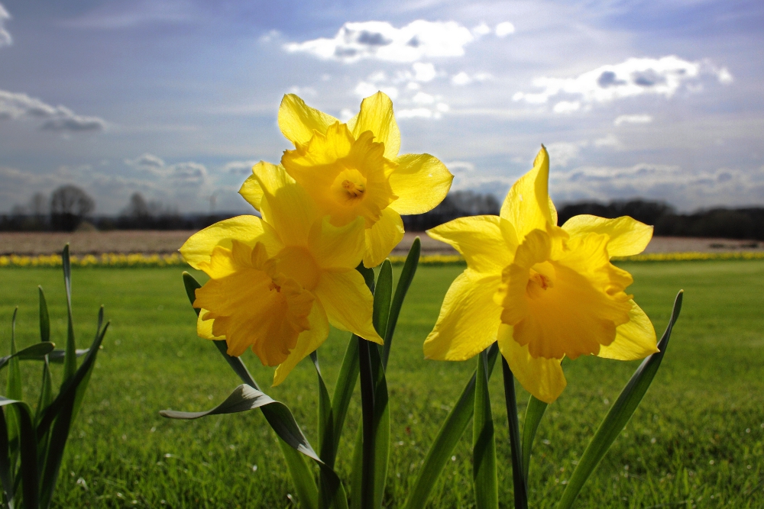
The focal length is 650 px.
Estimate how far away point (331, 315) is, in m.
0.263
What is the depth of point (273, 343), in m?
0.253
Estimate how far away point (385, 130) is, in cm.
27.7
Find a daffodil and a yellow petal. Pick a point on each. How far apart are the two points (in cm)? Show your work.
Daffodil: pixel (541, 288), depth ≈ 26.3 cm
Yellow petal: pixel (225, 236), depth ≈ 26.9 cm
Gap in the image plane ≈ 13.1 cm
Depth gap = 26.9 − 26.3 = 0.6 cm
Total distance = √(gap in the image plane² + depth gap²) = √(13.1² + 0.6²) = 13.1 cm
